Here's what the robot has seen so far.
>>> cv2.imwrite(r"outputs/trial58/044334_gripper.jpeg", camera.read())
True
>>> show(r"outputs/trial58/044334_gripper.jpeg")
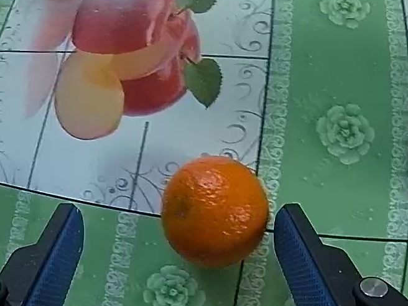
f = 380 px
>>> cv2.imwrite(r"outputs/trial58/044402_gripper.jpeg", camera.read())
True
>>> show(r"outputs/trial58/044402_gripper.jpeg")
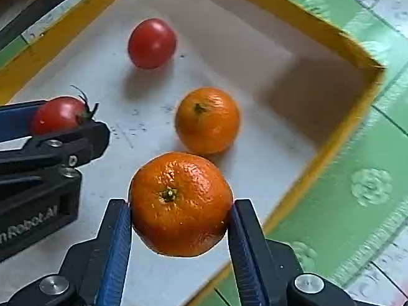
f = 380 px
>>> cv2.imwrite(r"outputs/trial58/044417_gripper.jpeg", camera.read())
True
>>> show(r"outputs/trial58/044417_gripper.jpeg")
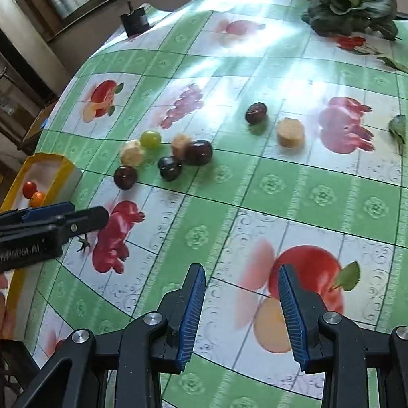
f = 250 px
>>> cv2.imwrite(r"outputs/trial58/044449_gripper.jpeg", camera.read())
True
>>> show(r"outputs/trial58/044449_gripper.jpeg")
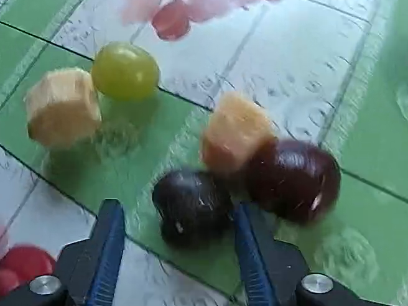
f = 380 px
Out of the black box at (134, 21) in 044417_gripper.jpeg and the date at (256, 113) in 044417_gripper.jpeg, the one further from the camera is the black box.
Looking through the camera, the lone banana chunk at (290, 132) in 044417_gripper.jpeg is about 23.6 centimeters away.
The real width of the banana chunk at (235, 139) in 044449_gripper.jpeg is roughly 2.6 centimeters.
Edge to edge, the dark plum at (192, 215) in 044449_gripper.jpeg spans 2.4 centimeters.
